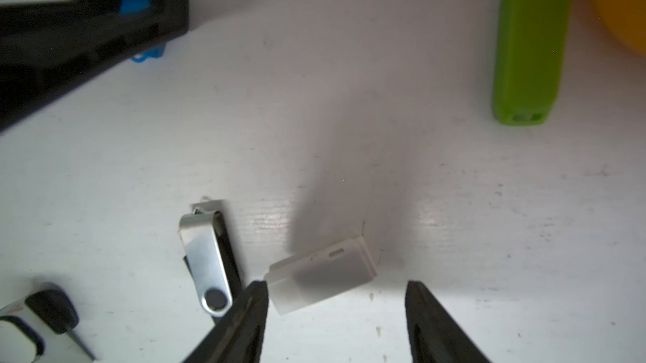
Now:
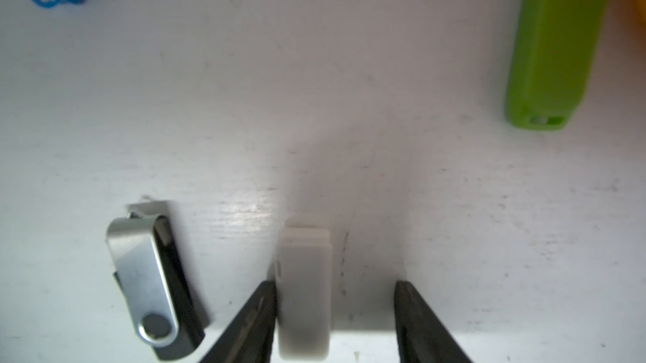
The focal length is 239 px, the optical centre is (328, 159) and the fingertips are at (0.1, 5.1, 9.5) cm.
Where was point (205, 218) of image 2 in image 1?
[249, 213]
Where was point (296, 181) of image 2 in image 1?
[320, 180]
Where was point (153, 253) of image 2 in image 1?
[212, 240]
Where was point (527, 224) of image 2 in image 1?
[524, 209]
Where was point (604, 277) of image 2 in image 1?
[605, 257]
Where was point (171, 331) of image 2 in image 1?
[227, 304]
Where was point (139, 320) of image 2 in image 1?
[203, 294]
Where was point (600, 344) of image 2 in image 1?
[608, 321]
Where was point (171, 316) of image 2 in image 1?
[227, 292]
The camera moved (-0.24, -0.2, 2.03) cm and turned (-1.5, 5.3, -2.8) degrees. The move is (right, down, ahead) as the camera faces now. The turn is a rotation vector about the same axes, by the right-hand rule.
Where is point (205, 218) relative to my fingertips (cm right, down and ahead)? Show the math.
Match in image 1: (249, 213)
Lens distortion: small
Without the rotation = (249, 213) rotated by (1.5, -5.3, 2.8) degrees = (222, 204)
Parallax in x = 222 - 205 = 17 px
Pixels from centre = 222 - 328 = -106 px
Depth = (focal length * move right - pixels from centre * move ahead) / parallax = (239 * (-0.24) - (-106) * 2.03) / 17 = (-57.36 - (-215.18)) / 17 = 157.82 / 17 = 9.3 cm
Right of the camera ~ -4.8 cm
Down from the camera ~ 2.1 cm
From the fingertips = (right, down, depth) - fingertips = (-4.8, 2.1, 9.3) - (0.1, 5.1, 9.5) = (-4.9, -3.0, -0.2) cm
Between the fingers? no
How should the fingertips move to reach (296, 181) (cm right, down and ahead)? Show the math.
Match in image 1: (320, 180)
Lens distortion: small
Without the rotation = (320, 180) rotated by (1.5, -5.3, 2.8) degrees = (297, 173)
Parallax in y = 173 - 181 = -8 px, too small to triangulate
Estimated depth ~ 9.0 cm
Right of the camera = (x - centre x) * depth / focal length = (296 - 328) * 9.0 / 239 = -1.2 cm
Down from the camera = (y - centre y) * depth / focal length = (181 - 159) * 9.0 / 239 = 0.8 cm
From the fingertips = (right, down, depth) - fingertips = (-1.2, 0.8, 9.0) - (0.1, 5.1, 9.5) = (-1.3, -4.3, -0.5) cm
Between the fingers? no
